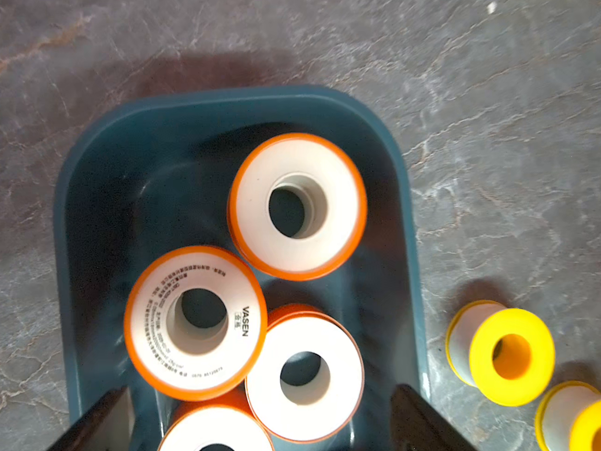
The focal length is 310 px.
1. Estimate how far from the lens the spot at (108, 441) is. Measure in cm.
7.5
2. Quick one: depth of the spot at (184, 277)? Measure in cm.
14.8
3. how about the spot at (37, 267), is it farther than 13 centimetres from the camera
Yep.
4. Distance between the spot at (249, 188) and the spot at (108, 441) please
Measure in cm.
10.7
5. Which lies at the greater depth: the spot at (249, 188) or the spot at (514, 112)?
spot at (514, 112)
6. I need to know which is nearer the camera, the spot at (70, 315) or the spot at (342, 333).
spot at (70, 315)
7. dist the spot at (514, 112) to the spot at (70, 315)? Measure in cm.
30.1
